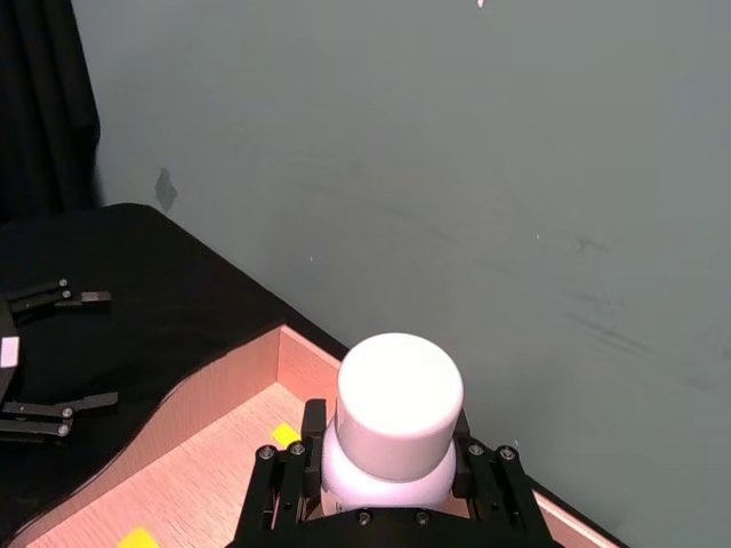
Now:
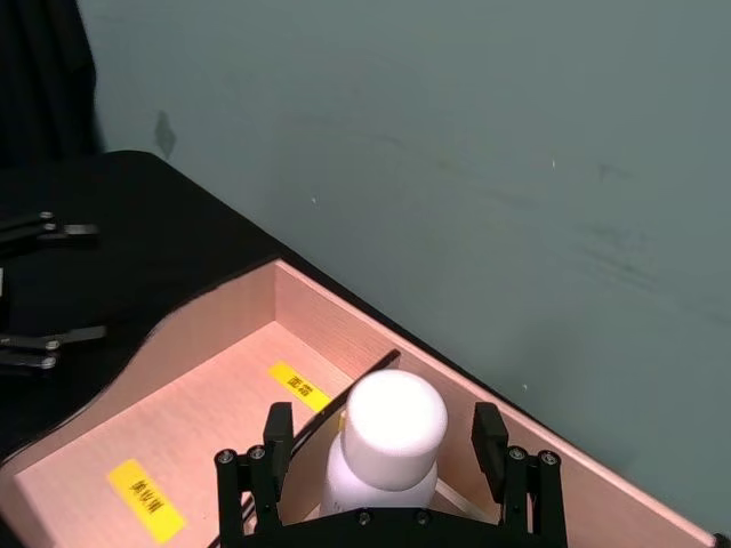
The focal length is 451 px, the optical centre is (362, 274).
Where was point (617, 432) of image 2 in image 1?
[606, 488]
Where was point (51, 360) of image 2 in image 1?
[66, 427]
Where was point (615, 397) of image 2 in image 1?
[602, 454]
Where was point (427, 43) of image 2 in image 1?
[420, 124]
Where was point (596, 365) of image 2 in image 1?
[584, 423]
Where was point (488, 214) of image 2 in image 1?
[478, 278]
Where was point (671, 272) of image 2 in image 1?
[648, 337]
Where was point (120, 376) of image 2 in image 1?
[132, 442]
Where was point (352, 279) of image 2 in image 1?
[347, 334]
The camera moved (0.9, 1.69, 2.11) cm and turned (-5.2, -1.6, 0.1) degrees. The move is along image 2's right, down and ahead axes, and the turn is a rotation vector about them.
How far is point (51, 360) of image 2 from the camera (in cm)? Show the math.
Same point in image 1: (66, 427)
Lens distortion: small
Corrected for the turn = (66, 427) rotated by (5.2, 1.6, -0.1) degrees = (91, 381)
Parallax in x = 91 − 51 = 40 px
Pixels from centre = 91 − 362 = -271 px
Depth = (focal length × move right − pixels from centre × move ahead) ÷ parallax = (451 × 0.9 − (-271) × 2.11) ÷ 40 = (405.9 − (-571.81)) ÷ 40 = 977.71 ÷ 40 = 24.4 cm
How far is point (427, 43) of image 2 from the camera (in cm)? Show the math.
Same point in image 1: (420, 124)
Lens distortion: small
Corrected for the turn = (420, 124) rotated by (5.2, 1.6, -0.1) degrees = (435, 76)
Parallax in y = 76 − 43 = 33 px
Pixels from centre = 76 − 274 = -198 px
Depth = (focal length × move down − pixels from centre × move ahead) ÷ parallax = (451 × 1.69 − (-198) × 2.11) ÷ 33 = (762.19 − (-417.78)) ÷ 33 = 1179.97 ÷ 33 = 35.8 cm
